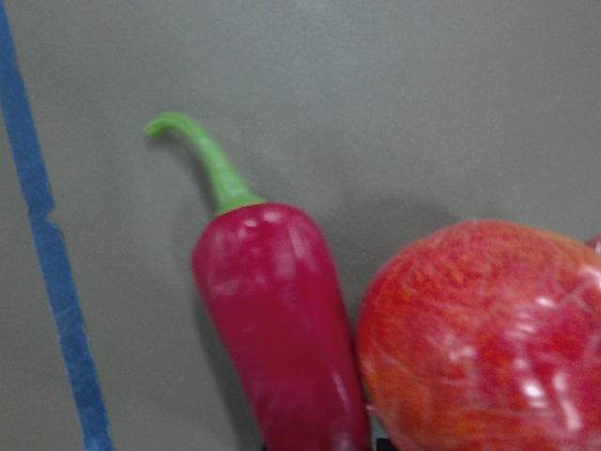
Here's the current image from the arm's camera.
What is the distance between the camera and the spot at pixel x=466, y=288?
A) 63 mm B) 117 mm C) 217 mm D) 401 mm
B
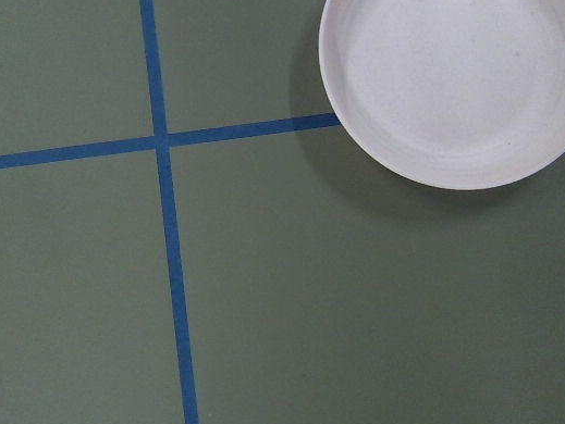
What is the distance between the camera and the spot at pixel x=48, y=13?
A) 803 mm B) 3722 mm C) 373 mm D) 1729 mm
C
